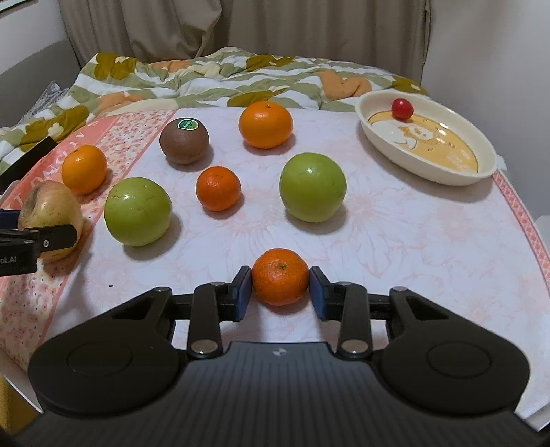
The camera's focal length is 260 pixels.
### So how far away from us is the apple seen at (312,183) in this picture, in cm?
17.9 cm

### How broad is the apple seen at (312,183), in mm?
50 mm

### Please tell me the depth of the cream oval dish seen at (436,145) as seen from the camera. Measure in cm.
28.7 cm

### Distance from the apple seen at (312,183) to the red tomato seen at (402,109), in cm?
23.7 cm

